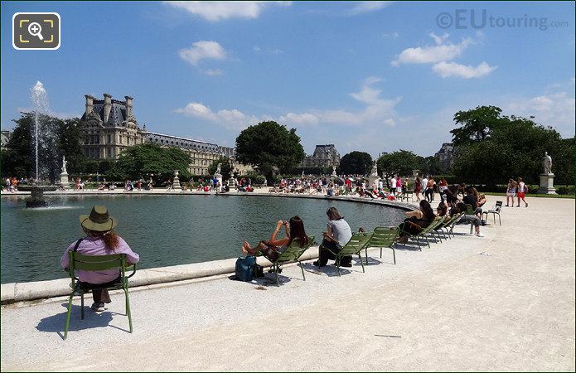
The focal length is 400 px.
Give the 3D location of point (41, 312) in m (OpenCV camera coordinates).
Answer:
(-3.34, 1.71, 5.44)

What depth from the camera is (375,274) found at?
7684 millimetres

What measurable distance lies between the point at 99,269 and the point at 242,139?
67959 mm

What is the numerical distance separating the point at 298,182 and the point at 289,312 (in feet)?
121

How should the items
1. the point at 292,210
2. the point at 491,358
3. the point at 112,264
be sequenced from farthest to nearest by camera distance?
1. the point at 292,210
2. the point at 112,264
3. the point at 491,358

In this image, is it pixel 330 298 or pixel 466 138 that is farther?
pixel 466 138

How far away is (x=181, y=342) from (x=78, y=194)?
40384 millimetres

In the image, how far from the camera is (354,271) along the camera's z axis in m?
7.92

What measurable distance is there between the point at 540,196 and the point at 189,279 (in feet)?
105

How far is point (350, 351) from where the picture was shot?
169 inches

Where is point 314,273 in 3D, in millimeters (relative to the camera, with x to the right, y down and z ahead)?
(511, 1669, 7730)

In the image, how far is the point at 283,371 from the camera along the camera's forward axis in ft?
12.6

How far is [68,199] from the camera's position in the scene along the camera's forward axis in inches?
1340

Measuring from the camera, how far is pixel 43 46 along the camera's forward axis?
455 centimetres

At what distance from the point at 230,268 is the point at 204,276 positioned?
1.73ft

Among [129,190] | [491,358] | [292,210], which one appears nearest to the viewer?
[491,358]

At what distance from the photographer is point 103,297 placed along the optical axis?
217 inches

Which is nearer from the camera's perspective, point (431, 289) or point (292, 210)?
point (431, 289)

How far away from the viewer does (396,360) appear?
13.4 ft

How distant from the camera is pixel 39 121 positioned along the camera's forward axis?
7188 cm

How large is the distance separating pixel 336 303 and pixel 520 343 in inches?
93.0

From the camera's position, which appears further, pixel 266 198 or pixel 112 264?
pixel 266 198

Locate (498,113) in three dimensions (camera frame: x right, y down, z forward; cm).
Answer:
(3258, -1135, 6209)
